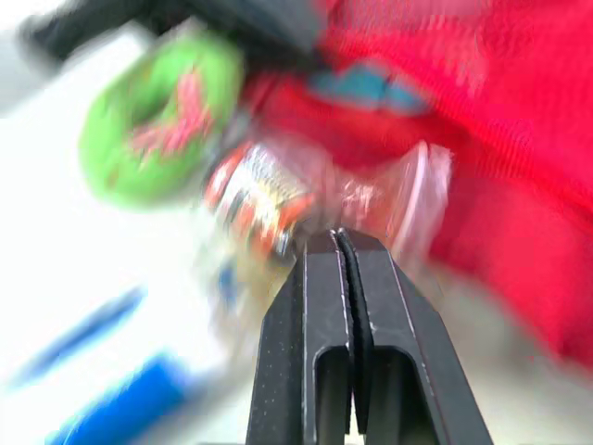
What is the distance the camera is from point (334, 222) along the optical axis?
0.118m

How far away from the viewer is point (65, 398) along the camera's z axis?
0.118 metres

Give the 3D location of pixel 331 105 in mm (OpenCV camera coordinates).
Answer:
(13, -48, 147)

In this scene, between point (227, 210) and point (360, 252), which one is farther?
point (227, 210)

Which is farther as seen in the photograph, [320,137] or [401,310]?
[320,137]

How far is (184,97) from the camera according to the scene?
0.472 feet

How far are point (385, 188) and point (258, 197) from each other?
44mm

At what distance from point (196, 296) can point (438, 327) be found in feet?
0.297

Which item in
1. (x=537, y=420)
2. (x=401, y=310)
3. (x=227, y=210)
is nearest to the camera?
(x=401, y=310)

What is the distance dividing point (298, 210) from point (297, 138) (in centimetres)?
3.6

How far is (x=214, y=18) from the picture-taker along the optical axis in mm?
146

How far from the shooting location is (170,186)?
145 millimetres

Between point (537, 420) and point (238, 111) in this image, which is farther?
point (238, 111)

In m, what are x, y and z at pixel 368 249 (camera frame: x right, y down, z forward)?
(0.014, 0.005, 0.075)

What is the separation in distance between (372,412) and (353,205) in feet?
0.217

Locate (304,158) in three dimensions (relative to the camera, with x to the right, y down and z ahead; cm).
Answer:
(0.2, -2.4, 13.5)

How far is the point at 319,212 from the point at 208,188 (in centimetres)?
4.4

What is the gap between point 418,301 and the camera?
0.213 feet

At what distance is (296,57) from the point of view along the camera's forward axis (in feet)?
0.462

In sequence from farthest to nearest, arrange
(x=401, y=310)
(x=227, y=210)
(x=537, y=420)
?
(x=227, y=210)
(x=537, y=420)
(x=401, y=310)

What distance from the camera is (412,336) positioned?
59 millimetres

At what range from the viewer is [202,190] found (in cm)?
13.9

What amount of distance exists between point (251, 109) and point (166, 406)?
0.116 meters
